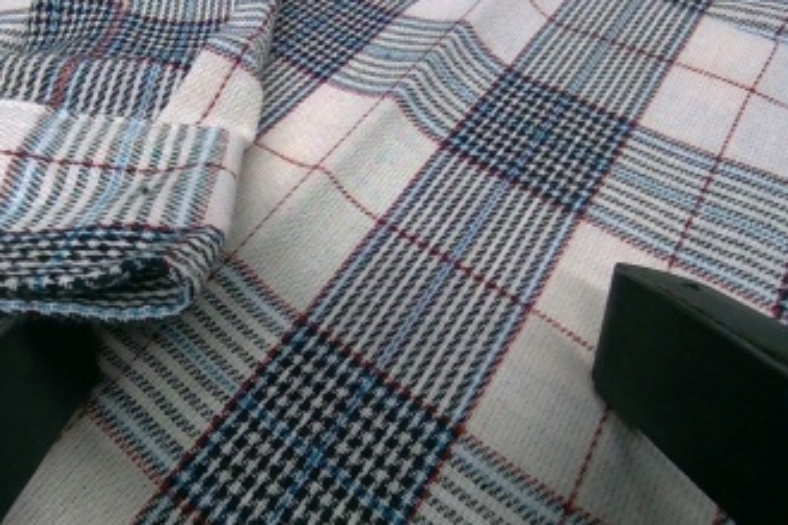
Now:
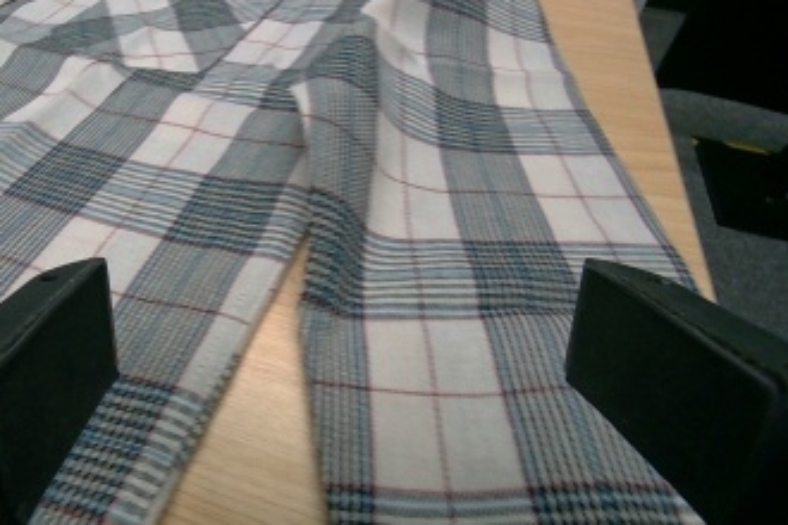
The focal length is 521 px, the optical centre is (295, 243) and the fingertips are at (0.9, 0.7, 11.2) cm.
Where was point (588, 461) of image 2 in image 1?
out of view
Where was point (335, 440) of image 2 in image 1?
out of view
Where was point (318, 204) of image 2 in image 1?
out of view
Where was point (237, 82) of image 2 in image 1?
out of view
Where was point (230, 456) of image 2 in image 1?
out of view
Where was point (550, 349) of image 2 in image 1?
out of view
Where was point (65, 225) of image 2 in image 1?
[571, 236]
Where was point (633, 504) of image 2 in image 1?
out of view
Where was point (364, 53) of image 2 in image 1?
out of view
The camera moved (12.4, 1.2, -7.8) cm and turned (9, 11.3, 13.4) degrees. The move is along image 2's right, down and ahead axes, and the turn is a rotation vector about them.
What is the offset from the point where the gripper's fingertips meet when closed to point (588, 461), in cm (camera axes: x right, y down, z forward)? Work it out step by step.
Match in image 1: out of view, so can't triangulate
Depth ≈ 13.4 cm
Right of the camera = (x - centre x) · depth / focal length = (588 - 295) · 13.4 / 521 = 7.5 cm
Down from the camera = (y - centre y) · depth / focal length = (461 - 243) · 13.4 / 521 = 5.6 cm
Offset = (right, down, depth) - fingertips = (7.5, 5.6, 13.4) - (0.9, 0.7, 11.2) = (6.6, 4.9, 2.2) cm
Between the fingers? no
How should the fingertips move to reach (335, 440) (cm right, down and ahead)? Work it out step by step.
Match in image 1: out of view, so can't triangulate
Depth ≈ 14.3 cm
Right of the camera = (x - centre x) · depth / focal length = (335 - 295) · 14.3 / 521 = 1.1 cm
Down from the camera = (y - centre y) · depth / focal length = (440 - 243) · 14.3 / 521 = 5.4 cm
Offset = (right, down, depth) - fingertips = (1.1, 5.4, 14.3) - (0.9, 0.7, 11.2) = (0.2, 4.7, 3.1) cm
Between the fingers? no
